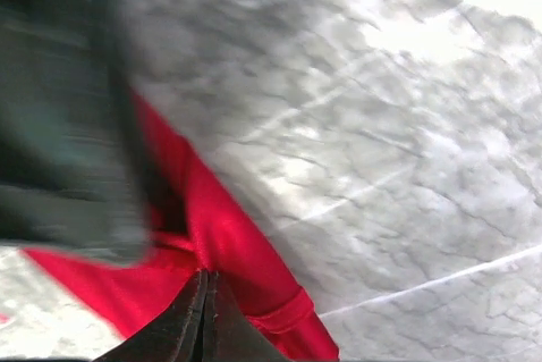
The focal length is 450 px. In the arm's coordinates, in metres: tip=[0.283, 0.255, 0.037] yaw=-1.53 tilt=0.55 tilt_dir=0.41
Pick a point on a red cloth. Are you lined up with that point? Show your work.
Red cloth: at (217, 237)
Going straight down, the gripper lands at: (223, 256)
Error right in the image ≈ 0.002 m
Error up in the image ≈ 0.014 m
Image right, in the arm's axes = (cos(yaw), sin(yaw)) = (cos(-1.53), sin(-1.53)) = (0.041, -0.999)
Image up, in the arm's axes = (-sin(yaw), cos(yaw)) = (0.999, 0.041)
Move = error right · image right + error up · image up = 0.002 · (0.041, -0.999) + 0.014 · (0.999, 0.041) = (0.014, -0.001) m
New position = tip + move = (0.283, 0.255) + (0.014, -0.001) = (0.297, 0.254) m
Length of the move = √(0.014² + (-0.001)²) = 0.014 m
Lined up (within 0.02 m)? 0.014 < 0.02, so yes
